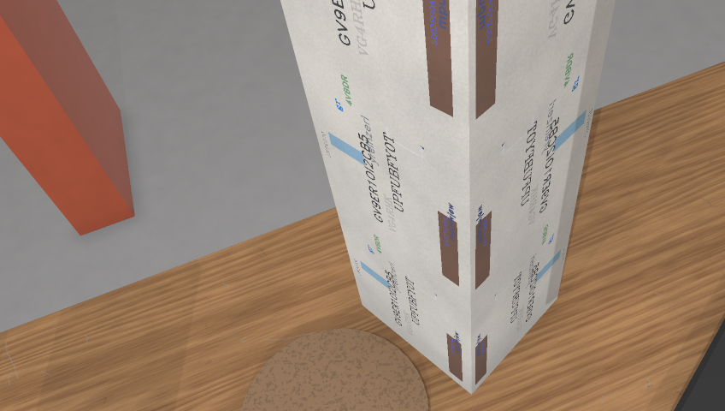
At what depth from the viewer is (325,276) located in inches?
12.74

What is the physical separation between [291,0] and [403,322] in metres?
0.16

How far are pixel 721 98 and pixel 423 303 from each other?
0.26 meters

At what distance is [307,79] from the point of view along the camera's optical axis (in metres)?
0.20

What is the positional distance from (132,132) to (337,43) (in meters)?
1.62

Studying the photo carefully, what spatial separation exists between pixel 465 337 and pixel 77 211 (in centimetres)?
132.5

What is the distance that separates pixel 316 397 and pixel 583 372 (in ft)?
0.40

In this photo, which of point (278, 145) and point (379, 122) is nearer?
point (379, 122)

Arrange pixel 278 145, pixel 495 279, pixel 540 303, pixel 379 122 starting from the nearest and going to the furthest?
1. pixel 379 122
2. pixel 495 279
3. pixel 540 303
4. pixel 278 145

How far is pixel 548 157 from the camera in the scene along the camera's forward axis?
0.20 meters

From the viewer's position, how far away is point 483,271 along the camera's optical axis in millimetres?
204

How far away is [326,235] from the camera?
1.122ft

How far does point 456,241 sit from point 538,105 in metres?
0.05

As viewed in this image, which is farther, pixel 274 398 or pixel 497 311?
pixel 274 398

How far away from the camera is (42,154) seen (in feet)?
4.04

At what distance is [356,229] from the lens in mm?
248

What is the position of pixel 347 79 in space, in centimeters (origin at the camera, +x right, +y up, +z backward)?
(-0.4, 3.8, -17.7)

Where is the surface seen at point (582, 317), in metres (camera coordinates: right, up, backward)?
(0.106, -0.054, -0.286)

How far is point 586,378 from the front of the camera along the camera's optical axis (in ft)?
0.88

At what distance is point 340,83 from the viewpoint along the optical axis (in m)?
0.18

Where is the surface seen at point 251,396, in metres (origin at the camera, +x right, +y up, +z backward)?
(-0.052, -0.090, -0.280)

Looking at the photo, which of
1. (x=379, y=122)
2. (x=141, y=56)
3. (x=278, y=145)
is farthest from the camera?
(x=141, y=56)
